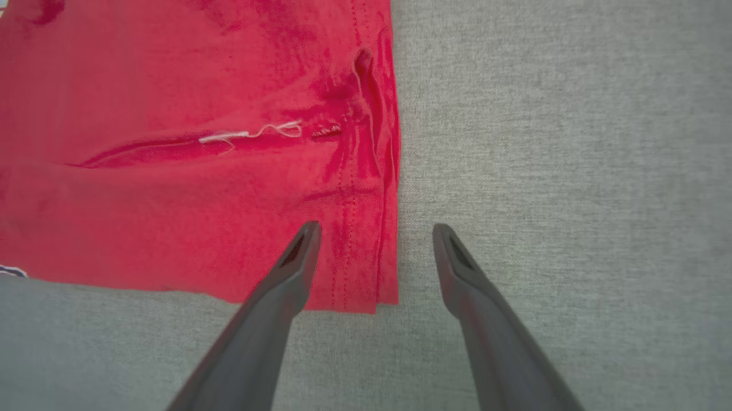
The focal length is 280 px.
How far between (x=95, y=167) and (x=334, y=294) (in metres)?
0.156

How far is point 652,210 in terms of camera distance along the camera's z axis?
0.105 metres

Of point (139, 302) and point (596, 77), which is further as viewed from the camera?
point (139, 302)

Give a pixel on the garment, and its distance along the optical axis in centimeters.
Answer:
(171, 200), 14.4 centimeters

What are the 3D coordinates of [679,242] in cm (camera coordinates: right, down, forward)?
(12.1, 1.5, 10.2)

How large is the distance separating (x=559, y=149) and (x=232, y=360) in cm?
13.3

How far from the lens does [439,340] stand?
118 mm

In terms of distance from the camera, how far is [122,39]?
0.528 ft

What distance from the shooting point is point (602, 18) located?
117 millimetres

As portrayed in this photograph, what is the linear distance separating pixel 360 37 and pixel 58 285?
0.229 meters

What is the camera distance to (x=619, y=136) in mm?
110

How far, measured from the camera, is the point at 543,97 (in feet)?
0.386

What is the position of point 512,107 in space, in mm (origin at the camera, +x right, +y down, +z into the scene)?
(63, -41, 119)

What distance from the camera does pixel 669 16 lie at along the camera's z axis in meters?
0.112

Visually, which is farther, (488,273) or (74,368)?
(74,368)

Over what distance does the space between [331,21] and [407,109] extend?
55mm

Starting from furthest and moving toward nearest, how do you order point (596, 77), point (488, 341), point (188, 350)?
point (188, 350)
point (596, 77)
point (488, 341)

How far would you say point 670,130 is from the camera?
0.107m
